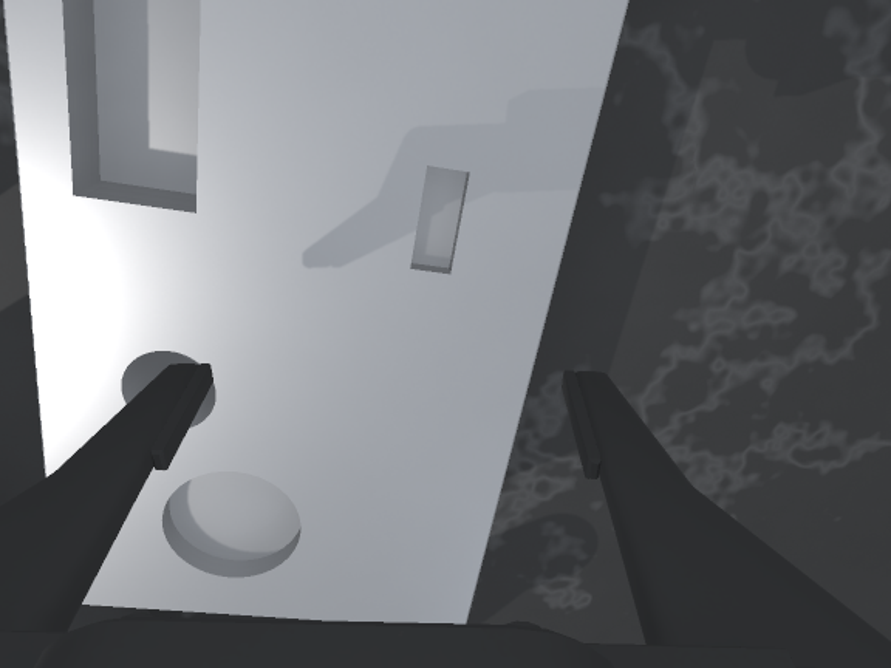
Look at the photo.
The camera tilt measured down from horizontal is 64°.
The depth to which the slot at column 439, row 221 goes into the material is 0.004 m.
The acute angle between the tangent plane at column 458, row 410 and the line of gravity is 90°.
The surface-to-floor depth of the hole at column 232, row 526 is 0.006 m.
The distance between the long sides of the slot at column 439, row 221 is 0.009 m.
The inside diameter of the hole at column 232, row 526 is 0.035 m.
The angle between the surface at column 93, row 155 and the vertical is 2°.
